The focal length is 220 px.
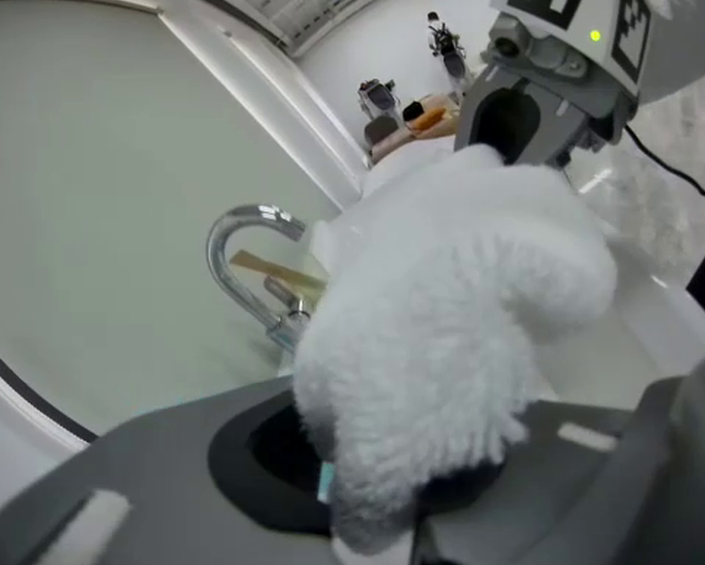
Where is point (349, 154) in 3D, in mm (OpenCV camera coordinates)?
(-22, -1362, 2089)

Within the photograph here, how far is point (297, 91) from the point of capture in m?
1.627

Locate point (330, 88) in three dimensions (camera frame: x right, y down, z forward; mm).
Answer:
(-360, -3454, 3030)

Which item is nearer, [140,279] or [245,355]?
[140,279]

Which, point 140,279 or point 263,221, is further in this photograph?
point 140,279

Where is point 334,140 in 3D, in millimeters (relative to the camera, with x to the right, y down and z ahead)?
(-171, -1458, 1978)

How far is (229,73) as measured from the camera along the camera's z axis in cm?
85.1

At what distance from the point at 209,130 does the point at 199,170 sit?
11.13 inches

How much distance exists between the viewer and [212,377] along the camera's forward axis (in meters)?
0.358

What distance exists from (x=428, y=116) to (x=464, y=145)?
2.290m

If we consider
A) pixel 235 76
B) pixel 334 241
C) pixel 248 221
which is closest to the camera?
pixel 248 221

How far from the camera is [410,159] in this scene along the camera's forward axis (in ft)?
4.492

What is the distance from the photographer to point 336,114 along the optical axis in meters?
2.482

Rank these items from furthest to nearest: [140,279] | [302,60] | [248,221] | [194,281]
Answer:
[302,60] → [194,281] → [140,279] → [248,221]

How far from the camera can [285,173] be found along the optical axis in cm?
105.3

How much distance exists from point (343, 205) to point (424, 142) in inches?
30.86

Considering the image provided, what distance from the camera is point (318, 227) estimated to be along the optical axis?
723 mm

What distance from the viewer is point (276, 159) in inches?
40.60

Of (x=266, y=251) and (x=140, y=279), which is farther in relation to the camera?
(x=266, y=251)

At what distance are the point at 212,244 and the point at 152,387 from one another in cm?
28.1

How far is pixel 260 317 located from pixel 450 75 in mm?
4758

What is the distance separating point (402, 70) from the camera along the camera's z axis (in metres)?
2.788

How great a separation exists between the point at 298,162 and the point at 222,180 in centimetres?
78.9
